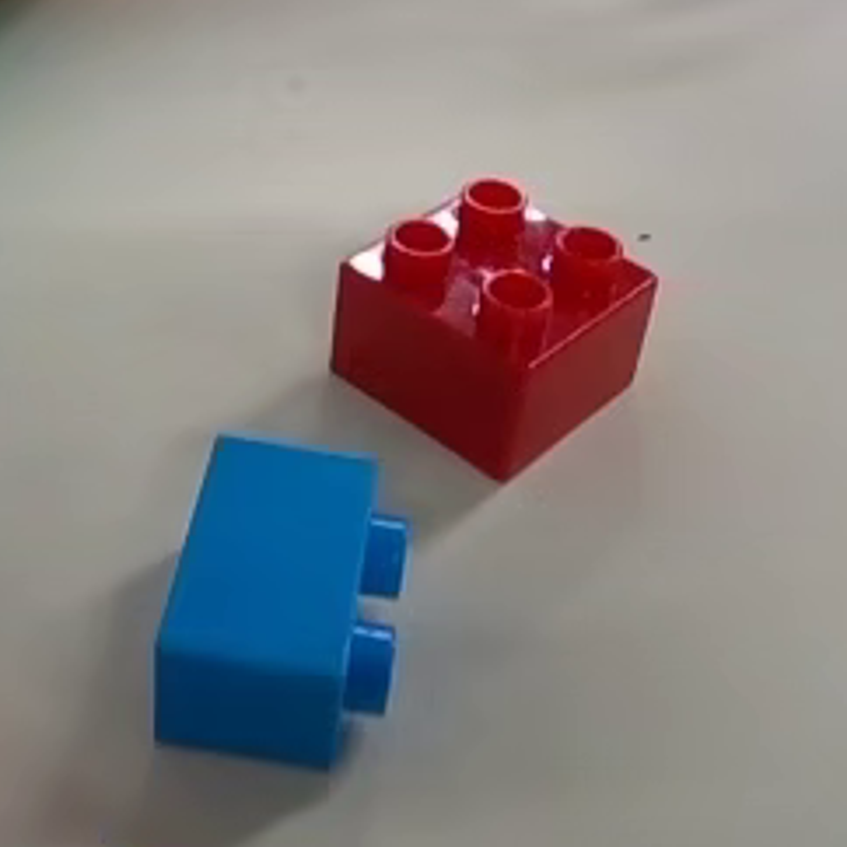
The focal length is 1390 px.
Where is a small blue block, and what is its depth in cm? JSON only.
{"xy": [271, 649], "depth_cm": 13.7}
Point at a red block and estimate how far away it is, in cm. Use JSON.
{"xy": [488, 316], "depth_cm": 17.5}
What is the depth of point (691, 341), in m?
0.205
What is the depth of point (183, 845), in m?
0.133
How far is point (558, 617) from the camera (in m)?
0.160
